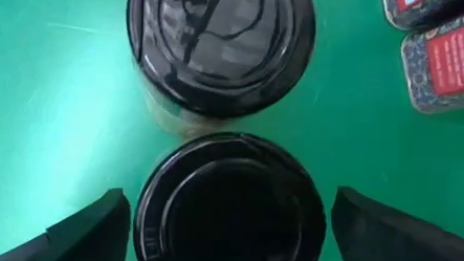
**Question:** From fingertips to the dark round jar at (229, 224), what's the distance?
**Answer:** 3.5 centimetres

